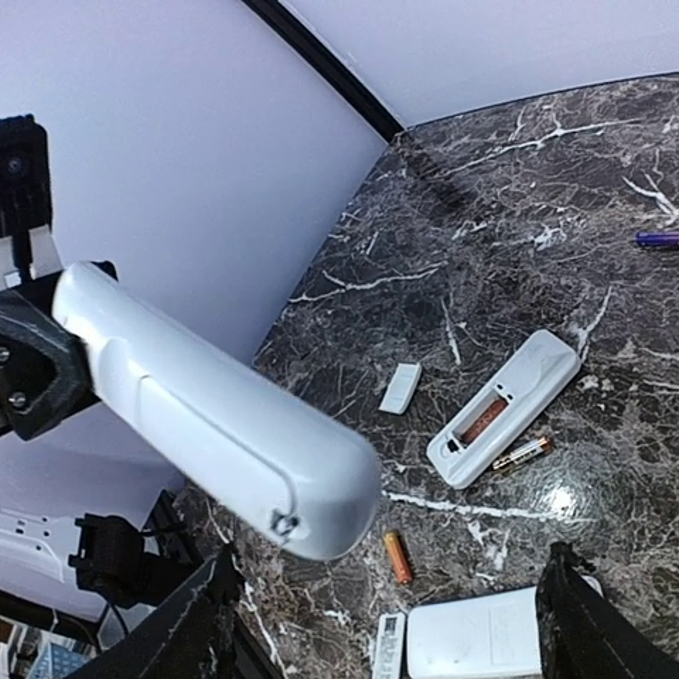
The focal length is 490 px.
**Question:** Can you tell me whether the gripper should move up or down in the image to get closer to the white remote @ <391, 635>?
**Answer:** Down.

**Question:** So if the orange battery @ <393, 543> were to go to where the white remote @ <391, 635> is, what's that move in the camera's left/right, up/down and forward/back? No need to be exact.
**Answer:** Left: 0.00 m, down: 0.06 m, back: 0.04 m.

